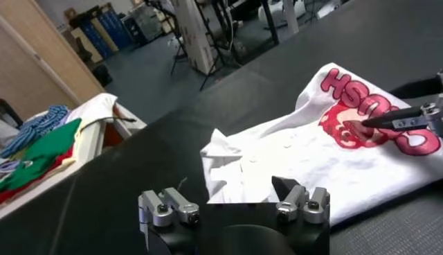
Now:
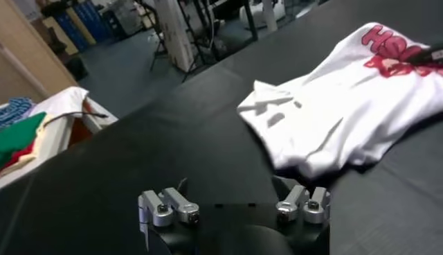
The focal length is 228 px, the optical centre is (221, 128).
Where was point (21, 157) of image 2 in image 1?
[63, 160]
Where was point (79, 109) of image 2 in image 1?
[111, 115]
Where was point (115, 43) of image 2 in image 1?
[137, 49]
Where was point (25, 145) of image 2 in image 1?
[66, 149]
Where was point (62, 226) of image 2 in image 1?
[106, 225]
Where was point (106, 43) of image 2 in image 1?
[128, 49]
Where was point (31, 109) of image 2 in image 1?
[67, 116]
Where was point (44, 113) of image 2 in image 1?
[80, 119]
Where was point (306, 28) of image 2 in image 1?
[333, 26]
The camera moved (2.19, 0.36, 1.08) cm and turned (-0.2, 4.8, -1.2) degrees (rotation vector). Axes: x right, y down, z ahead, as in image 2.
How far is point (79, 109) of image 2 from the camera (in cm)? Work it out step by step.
Same point in image 1: (111, 115)
Lens distortion: small
Corrected for the turn = (111, 115) rotated by (0.2, -4.8, 1.2) degrees = (87, 111)
Shift in x = 87 − 79 = 8 px, too small to triangulate
Depth by eye ≈ 85.0 cm
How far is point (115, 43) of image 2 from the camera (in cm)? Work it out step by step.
Same point in image 1: (137, 49)
Lens distortion: small
Corrected for the turn = (137, 49) rotated by (0.2, -4.8, 1.2) degrees = (116, 43)
Shift in x = 116 − 115 = 1 px, too small to triangulate
Depth by eye ≈ 565.6 cm
